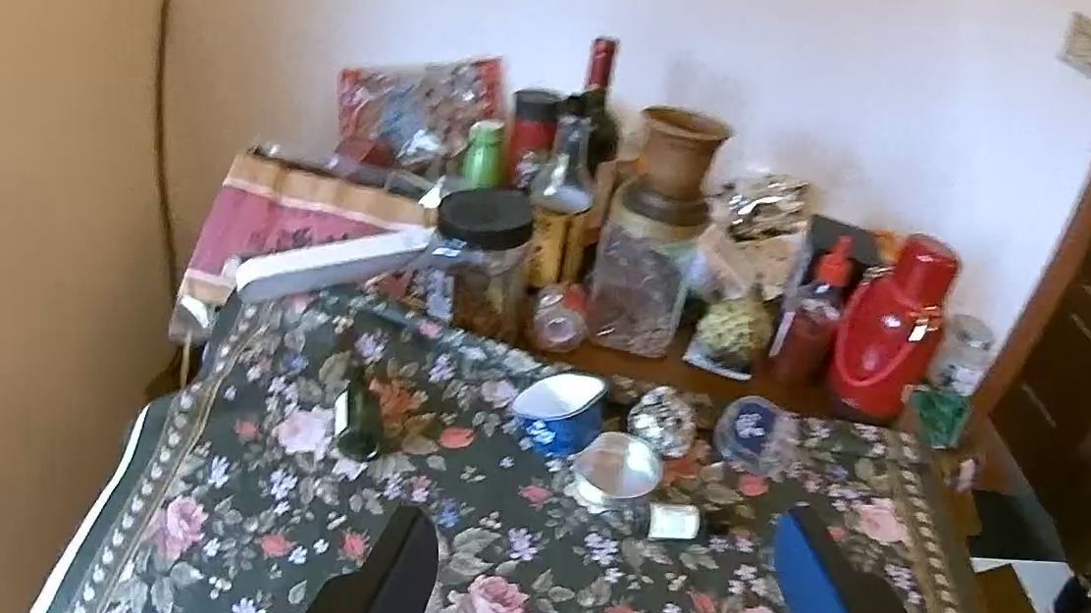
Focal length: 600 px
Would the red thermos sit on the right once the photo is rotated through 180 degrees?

no

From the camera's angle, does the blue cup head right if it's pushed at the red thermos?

yes

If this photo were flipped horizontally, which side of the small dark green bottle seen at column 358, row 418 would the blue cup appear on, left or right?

left

